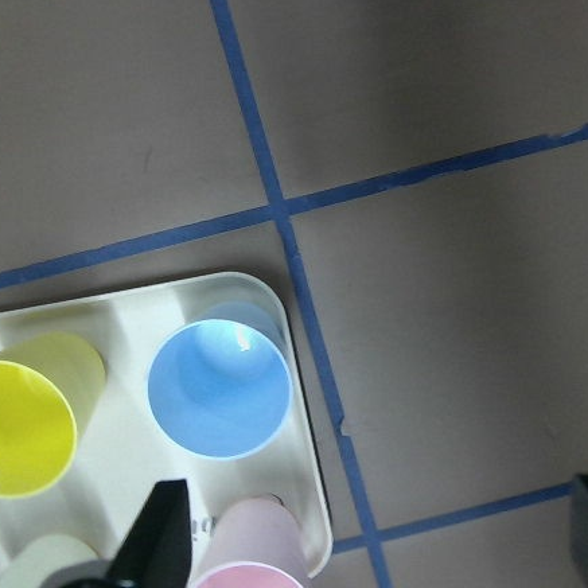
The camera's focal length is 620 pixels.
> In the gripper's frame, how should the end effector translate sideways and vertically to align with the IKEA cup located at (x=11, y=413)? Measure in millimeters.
Shift 194 millimeters to the left and 47 millimeters down.
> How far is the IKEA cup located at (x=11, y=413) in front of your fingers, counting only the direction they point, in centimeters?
Around 19 centimeters to go.
